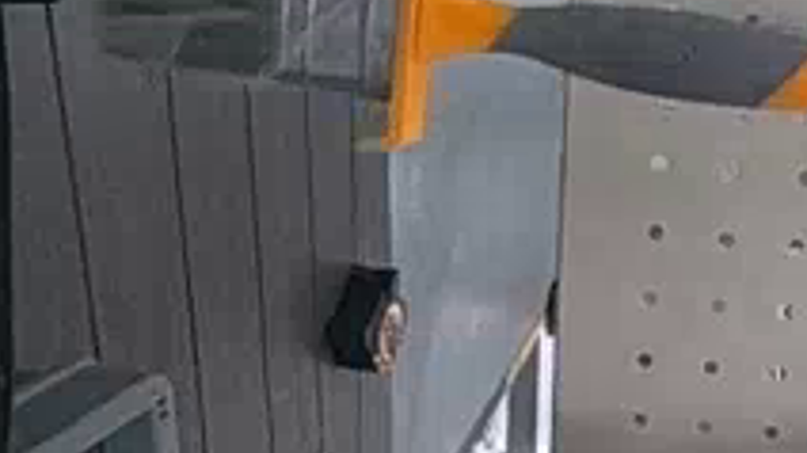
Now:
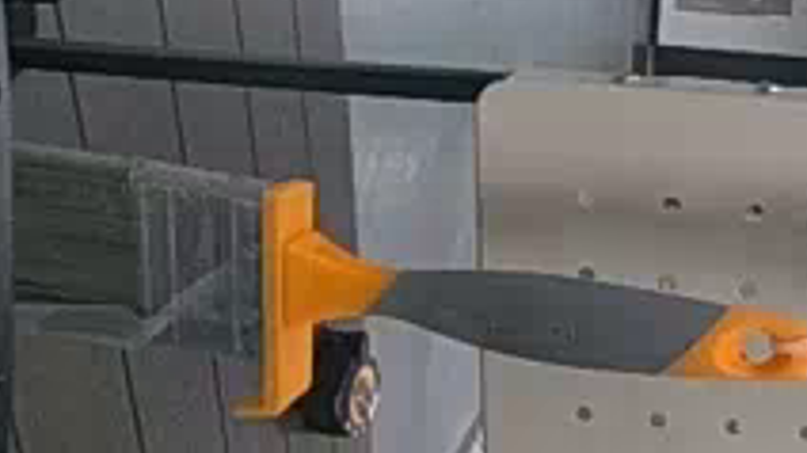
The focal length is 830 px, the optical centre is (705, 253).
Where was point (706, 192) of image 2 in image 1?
[785, 8]
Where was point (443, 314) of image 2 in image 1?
[562, 50]
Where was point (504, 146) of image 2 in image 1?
out of view
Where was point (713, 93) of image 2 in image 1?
out of view
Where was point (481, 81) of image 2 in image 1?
out of view
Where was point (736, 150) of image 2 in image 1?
out of view
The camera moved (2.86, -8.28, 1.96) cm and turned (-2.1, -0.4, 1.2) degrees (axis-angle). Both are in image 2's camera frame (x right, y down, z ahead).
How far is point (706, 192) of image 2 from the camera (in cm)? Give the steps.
Same point in image 1: (785, 8)
Lens distortion: small
Without the rotation = (785, 8) rotated by (2.1, 0.4, -1.2) degrees = (786, -27)
Shift in y = -27 - 192 = -219 px
Pixels from centre = -27 - 253 = -280 px
Depth = (focal length * move down - pixels from centre * move ahead) / shift = (830 * (-8.28) - (-280) * 1.96) / (-219) = (-6872.4 - (-548.8)) / (-219) = -6323.6 / (-219) = 28.9 cm
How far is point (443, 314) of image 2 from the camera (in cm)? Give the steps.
Same point in image 1: (562, 50)
Lens distortion: small
Without the rotation = (562, 50) rotated by (2.1, 0.4, -1.2) degrees = (562, 21)
Shift in y = 21 - 314 = -293 px
Pixels from centre = 21 - 253 = -232 px
Depth = (focal length * move down - pixels from centre * move ahead) / shift = (830 * (-8.28) - (-232) * 1.96) / (-293) = (-6872.4 - (-454.72)) / (-293) = -6417.68 / (-293) = 21.9 cm
